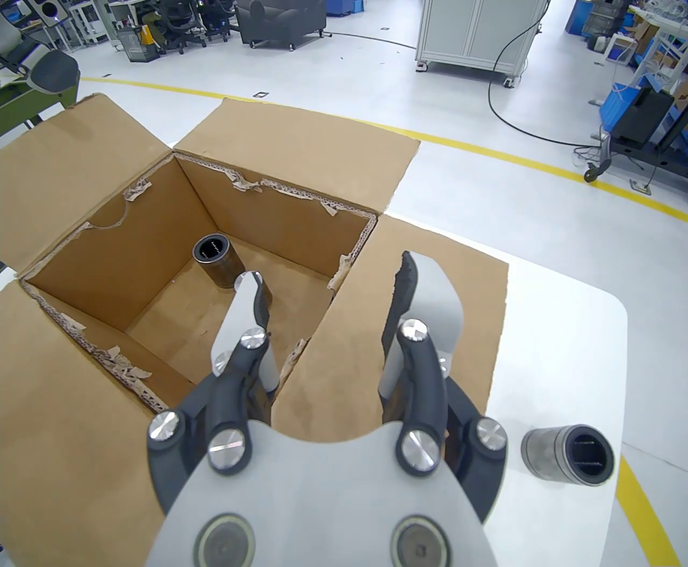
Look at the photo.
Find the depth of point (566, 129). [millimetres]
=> About 1680 mm.
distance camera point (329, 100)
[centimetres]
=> About 217.7 cm.
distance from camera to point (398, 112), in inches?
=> About 76.6 in.
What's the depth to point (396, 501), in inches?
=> About 1.9 in.
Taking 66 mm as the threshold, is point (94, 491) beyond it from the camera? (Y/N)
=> Y.
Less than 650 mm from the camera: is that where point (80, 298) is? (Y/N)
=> Y.
